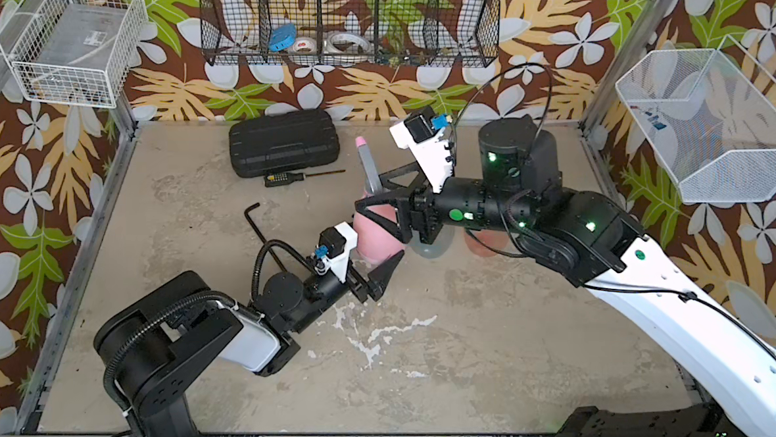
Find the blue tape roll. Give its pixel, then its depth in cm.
(283, 38), 96.6 cm
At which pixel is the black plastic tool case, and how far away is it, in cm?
(296, 139), 112.9 cm
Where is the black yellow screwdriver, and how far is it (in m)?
(274, 179), 1.095 m
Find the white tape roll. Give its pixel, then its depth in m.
(344, 44), 1.005 m
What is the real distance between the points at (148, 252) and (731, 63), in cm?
112.9
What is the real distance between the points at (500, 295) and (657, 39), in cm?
64.1
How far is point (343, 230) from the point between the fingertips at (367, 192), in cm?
9.3
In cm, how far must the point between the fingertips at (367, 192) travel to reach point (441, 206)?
11.1
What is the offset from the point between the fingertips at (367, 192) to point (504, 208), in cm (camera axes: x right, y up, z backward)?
13.8, -1.3, 11.3
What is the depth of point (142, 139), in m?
1.209
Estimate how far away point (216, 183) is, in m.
1.119
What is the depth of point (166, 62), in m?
1.125
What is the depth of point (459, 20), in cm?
103.1
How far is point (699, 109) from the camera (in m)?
0.895
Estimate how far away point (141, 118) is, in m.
1.264
